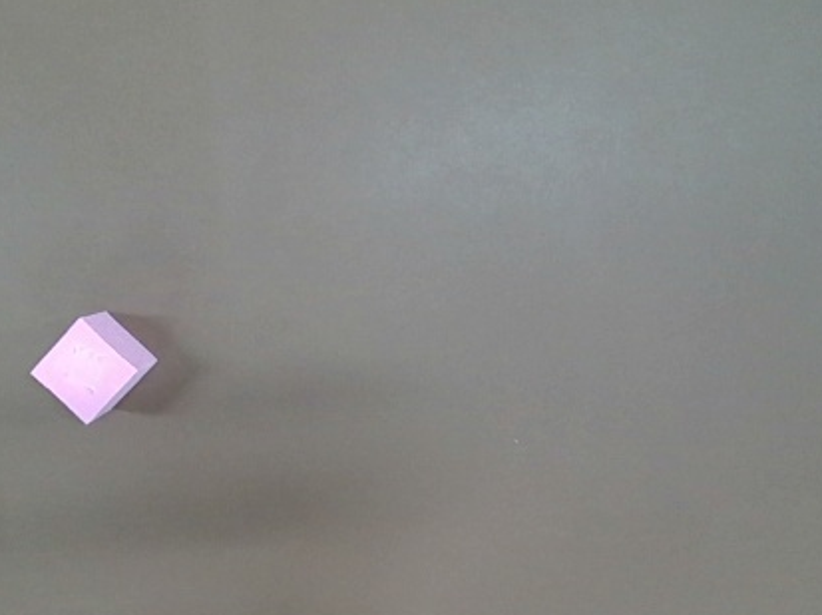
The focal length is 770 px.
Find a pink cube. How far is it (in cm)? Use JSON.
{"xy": [98, 361], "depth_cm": 60.0}
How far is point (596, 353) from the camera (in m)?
0.655
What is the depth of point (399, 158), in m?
0.623
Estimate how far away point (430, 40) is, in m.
0.604
